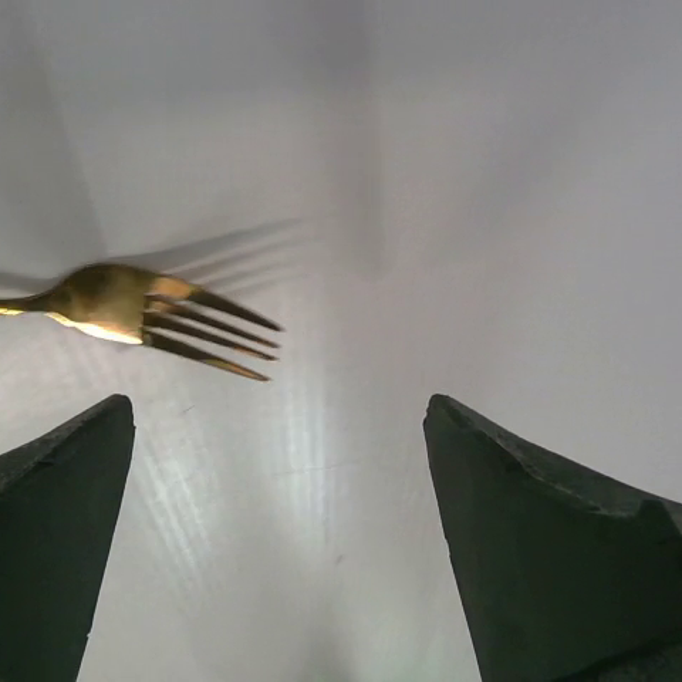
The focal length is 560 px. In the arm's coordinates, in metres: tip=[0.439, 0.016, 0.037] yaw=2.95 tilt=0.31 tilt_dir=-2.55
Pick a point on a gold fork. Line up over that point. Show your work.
Gold fork: at (124, 304)
Spot straight below the gripper: (259, 345)
Error right in the picture ≈ -0.037 m
Error up in the picture ≈ 0.020 m
Picture right, in the arm's axes = (cos(yaw), sin(yaw)) = (cos(2.95), sin(2.95)) = (-0.982, 0.190)
Picture up, in the arm's axes = (-sin(yaw), cos(yaw)) = (-0.190, -0.982)
Move = error right * picture right + error up * picture up = -0.037 * (-0.982, 0.190) + 0.020 * (-0.190, -0.982) = (0.033, -0.027) m
Goal = tip + move = (0.439, 0.016) + (0.033, -0.027) = (0.472, -0.011) m
Distance to move = sqrt(0.033^2 + (-0.027)^2) = 0.043 m
Lined up before moving (within 0.02 m)? 0.043 >= 0.02, so no
